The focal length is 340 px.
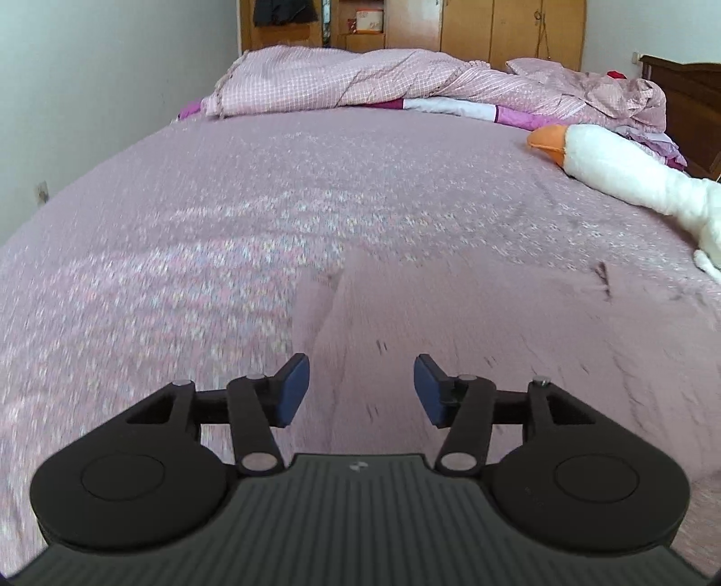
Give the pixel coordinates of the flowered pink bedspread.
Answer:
(203,225)

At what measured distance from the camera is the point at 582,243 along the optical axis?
0.358m

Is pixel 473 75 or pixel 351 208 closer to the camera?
pixel 351 208

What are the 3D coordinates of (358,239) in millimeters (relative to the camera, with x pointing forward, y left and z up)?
(340, 3, 43)

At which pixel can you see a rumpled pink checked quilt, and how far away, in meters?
(360, 81), 0.850 meters

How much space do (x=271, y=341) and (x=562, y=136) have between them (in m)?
0.631

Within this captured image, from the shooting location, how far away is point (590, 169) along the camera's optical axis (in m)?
0.490

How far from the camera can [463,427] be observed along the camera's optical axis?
0.236 feet

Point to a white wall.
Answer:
[90, 90]

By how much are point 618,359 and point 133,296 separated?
1.460 feet

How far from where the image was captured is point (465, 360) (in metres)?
0.227

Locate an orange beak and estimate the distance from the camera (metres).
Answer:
(547, 142), 0.562 metres

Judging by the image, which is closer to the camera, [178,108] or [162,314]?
[162,314]

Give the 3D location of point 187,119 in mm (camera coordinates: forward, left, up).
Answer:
(843, 533, 497)

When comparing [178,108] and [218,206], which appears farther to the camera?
[178,108]

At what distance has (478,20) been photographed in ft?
6.169

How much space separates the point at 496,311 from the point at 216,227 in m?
0.302

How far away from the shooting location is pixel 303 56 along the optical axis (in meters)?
0.985

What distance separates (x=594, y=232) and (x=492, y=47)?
8.201 ft

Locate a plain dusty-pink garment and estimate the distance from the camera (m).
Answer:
(495, 325), 0.255 m

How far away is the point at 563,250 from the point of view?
34.5 centimetres

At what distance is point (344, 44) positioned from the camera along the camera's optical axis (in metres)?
2.404
